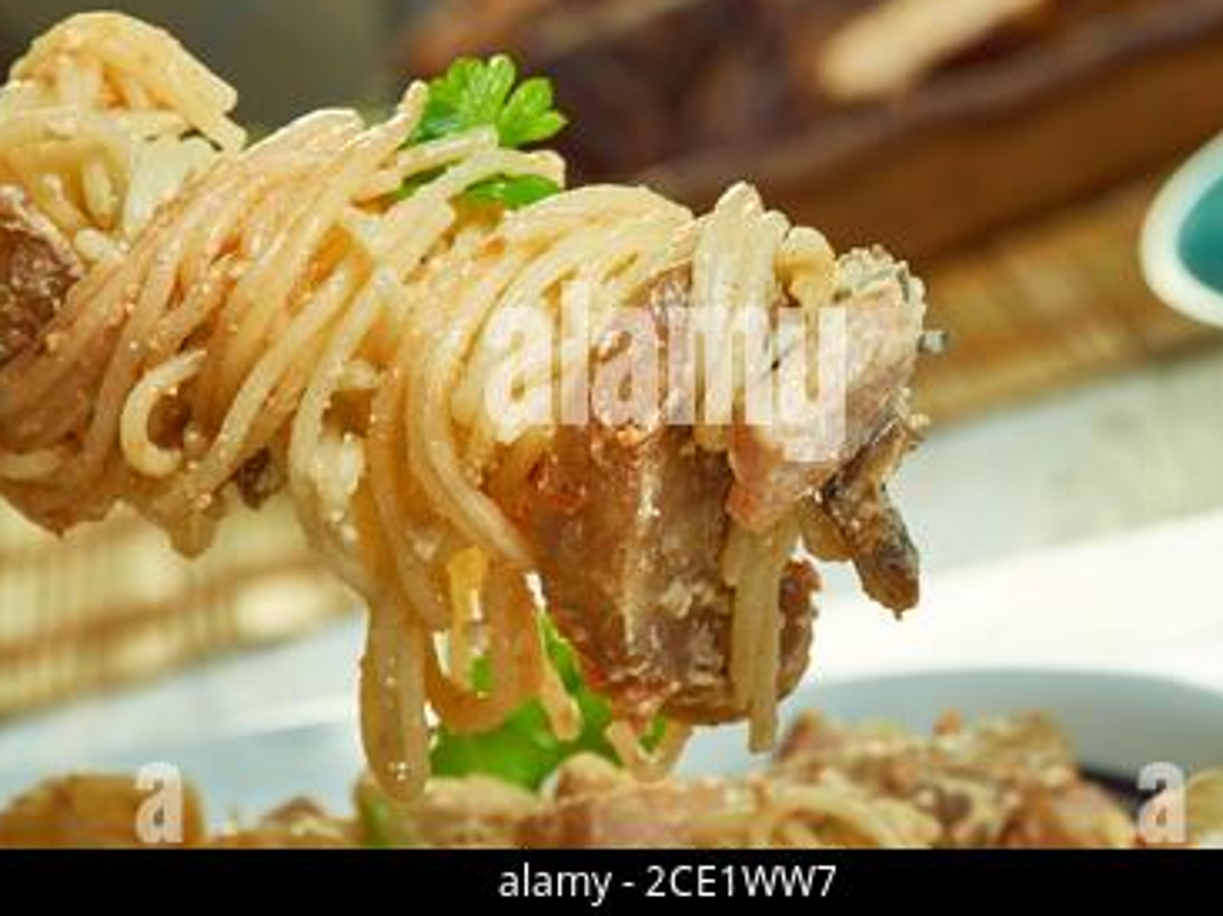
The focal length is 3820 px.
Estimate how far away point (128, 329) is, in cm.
37.1
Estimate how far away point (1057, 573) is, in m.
0.50
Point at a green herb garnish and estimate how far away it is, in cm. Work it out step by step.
Position in the image: (529, 730)
Endpoints: (436, 770), (659, 723)
Span in the image = √((659 - 436)² + (770 - 723)²) = 228 px
Physical span ≈ 2.7 cm
Distance = focal length × physical span / span in the image = 3820 × 2.7 / 228 = 45.2 cm
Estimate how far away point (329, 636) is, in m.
0.59
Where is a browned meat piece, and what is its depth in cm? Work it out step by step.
Position in the image: (649, 563)
Endpoints: (646, 299), (696, 720)
Span in the image = √((696 - 646)² + (720 - 299)²) = 424 px
Physical span ≈ 4.1 cm
Distance = focal length × physical span / span in the image = 3820 × 4.1 / 424 = 36.9 cm
